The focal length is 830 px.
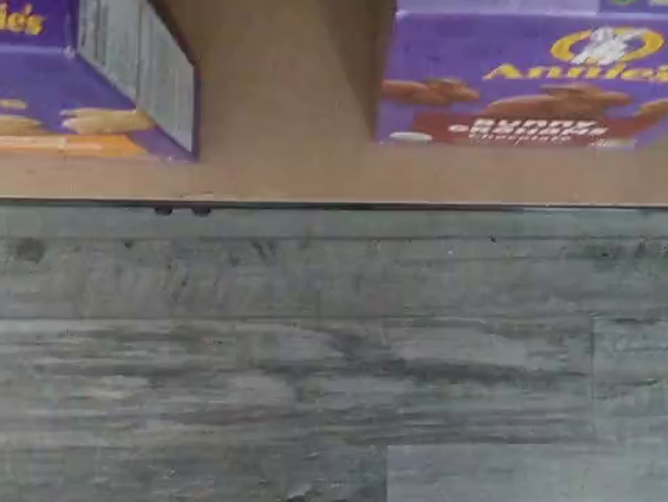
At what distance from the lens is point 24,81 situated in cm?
26.7

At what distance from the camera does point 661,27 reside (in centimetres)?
24.2

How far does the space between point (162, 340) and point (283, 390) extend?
0.08m

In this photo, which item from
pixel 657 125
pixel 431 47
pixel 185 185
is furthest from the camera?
pixel 185 185

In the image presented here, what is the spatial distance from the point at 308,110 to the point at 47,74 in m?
0.19

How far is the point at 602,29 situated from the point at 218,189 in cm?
23.9

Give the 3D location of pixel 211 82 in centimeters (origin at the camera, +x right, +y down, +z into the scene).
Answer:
(-6.3, -8.7, 43.8)

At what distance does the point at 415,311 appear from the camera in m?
0.50

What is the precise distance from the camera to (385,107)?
349 millimetres

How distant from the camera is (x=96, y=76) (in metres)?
0.26

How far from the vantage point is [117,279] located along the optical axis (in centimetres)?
50.5

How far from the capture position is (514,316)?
500mm

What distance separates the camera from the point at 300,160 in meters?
0.44

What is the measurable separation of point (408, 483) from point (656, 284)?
19.2 centimetres

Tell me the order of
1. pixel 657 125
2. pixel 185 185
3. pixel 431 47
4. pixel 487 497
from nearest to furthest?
pixel 431 47 < pixel 657 125 < pixel 185 185 < pixel 487 497

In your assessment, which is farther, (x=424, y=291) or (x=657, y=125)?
(x=424, y=291)

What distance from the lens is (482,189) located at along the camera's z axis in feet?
1.43

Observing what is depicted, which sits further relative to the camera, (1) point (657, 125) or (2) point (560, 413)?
(2) point (560, 413)

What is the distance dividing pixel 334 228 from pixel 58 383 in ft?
0.61

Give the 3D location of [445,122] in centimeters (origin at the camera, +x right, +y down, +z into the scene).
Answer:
(5.0, -5.7, 37.0)

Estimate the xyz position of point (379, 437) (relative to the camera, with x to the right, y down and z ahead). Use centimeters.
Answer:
(2.7, 11.1, 49.8)

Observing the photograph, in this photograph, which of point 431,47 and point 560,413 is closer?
point 431,47

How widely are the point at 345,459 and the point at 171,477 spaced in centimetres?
10.3
